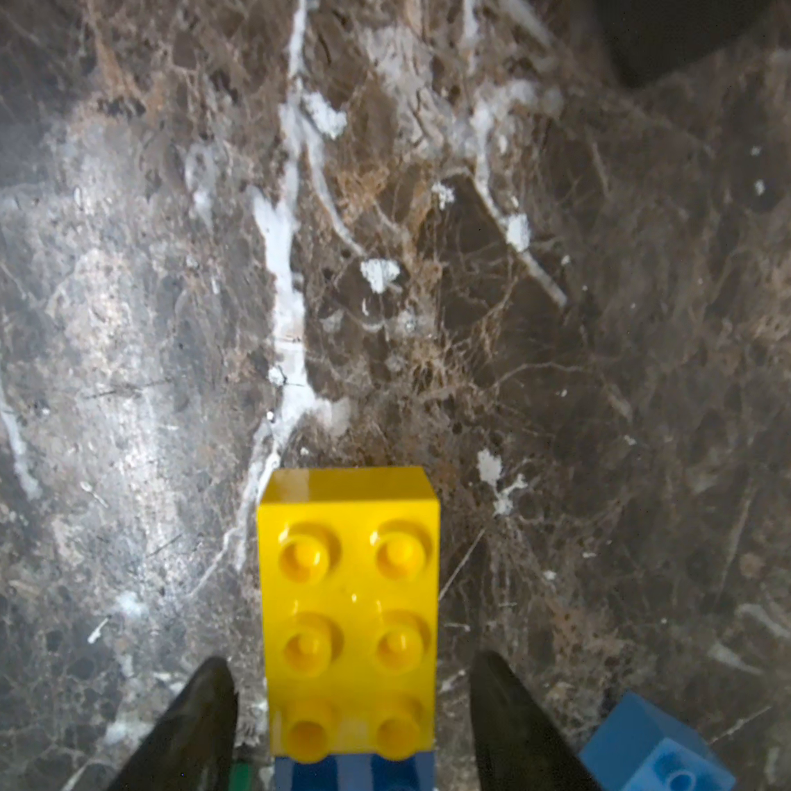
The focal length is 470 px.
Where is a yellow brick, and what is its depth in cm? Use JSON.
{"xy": [346, 525], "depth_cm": 8.1}
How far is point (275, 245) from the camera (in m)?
0.126
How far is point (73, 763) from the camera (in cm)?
15.4
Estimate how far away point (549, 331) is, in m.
0.135
